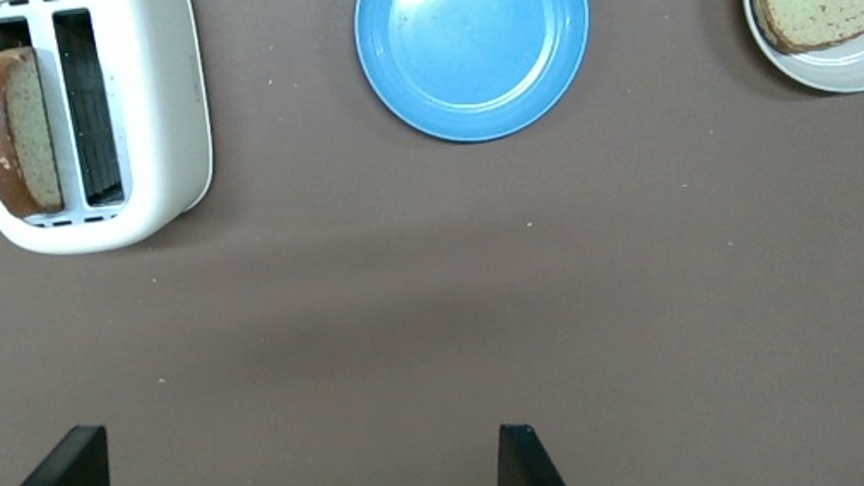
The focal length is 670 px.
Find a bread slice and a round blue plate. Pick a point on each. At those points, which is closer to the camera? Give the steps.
Bread slice: pixel (9, 108), depth: about 38.6 cm
Round blue plate: pixel (473, 9), depth: about 57.4 cm
Compare the depths: 38.6 < 57.4
Closer: bread slice
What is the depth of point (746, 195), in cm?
61.3
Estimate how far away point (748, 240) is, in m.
0.620
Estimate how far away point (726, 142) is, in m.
0.604
